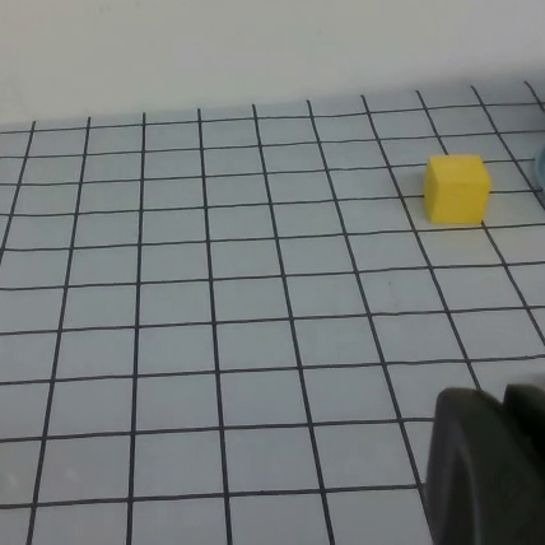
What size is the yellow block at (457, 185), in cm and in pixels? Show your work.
Real size ≈ 5.0 cm
Endpoints: (457, 155), (457, 223)
Size in pixels = 223 − 155 = 68 px
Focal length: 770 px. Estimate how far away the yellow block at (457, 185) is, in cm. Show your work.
Distance from the camera = focal length × real size / size in pixels = 770 × 5.0 / 68 = 56.6 cm
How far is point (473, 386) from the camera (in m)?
0.463
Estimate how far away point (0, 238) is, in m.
0.595
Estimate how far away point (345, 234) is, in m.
0.580
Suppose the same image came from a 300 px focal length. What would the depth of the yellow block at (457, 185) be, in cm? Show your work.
Distance from the camera = focal length × real size / size in pixels = 300 × 5.0 / 68 = 22.1 cm
